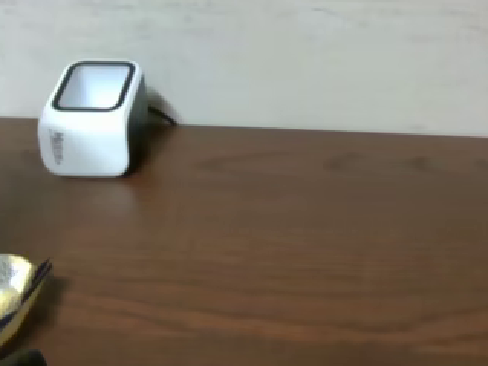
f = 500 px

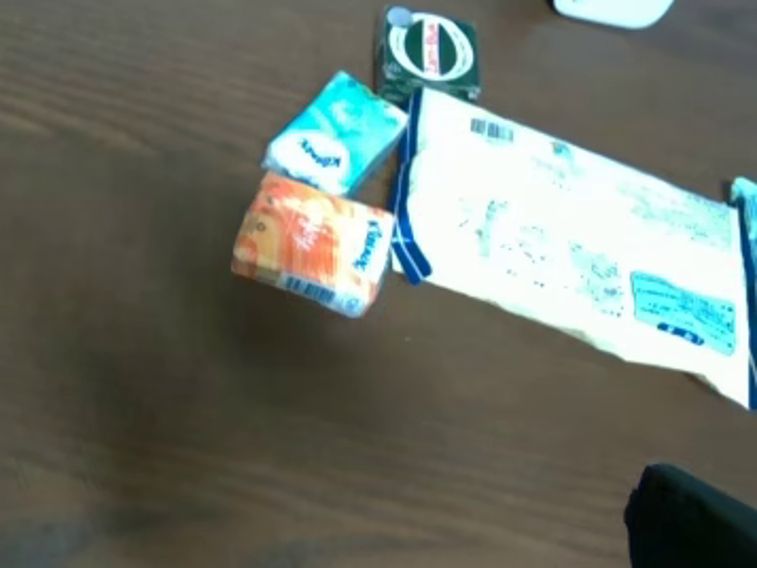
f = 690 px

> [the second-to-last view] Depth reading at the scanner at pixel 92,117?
0.469 meters
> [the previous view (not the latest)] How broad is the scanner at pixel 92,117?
0.111 meters
